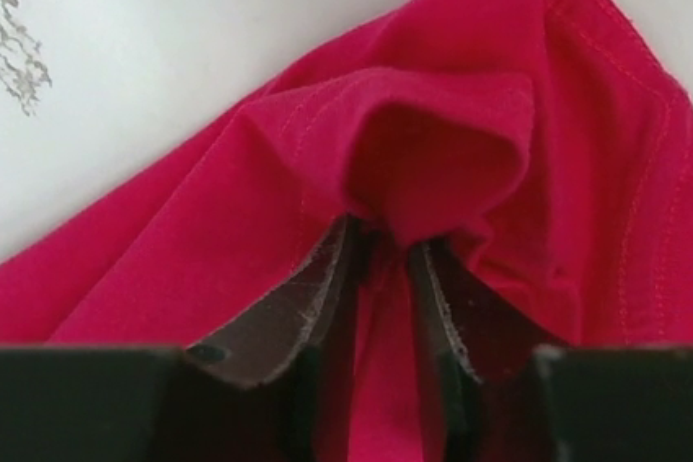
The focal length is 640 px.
<question>Is the closest approach of the TCP's axis to the cloth at (501, 116) within 5 cm?</question>
<answer>yes</answer>
